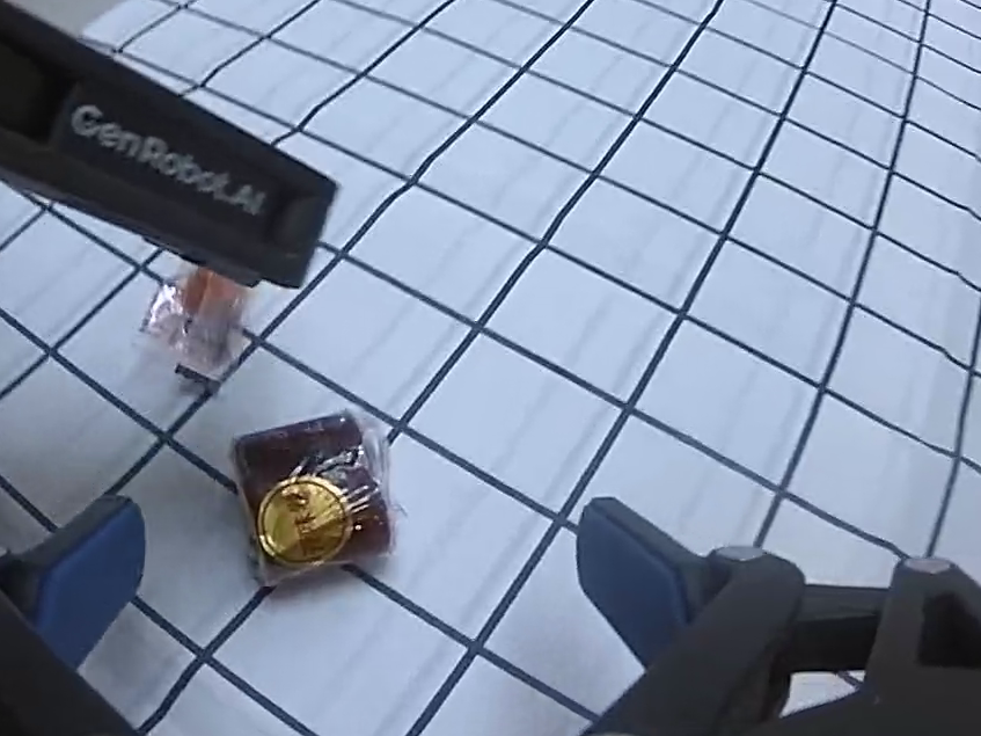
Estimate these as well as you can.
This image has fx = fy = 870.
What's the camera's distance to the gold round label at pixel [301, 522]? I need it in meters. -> 0.178 m
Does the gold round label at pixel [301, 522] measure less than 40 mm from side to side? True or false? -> True
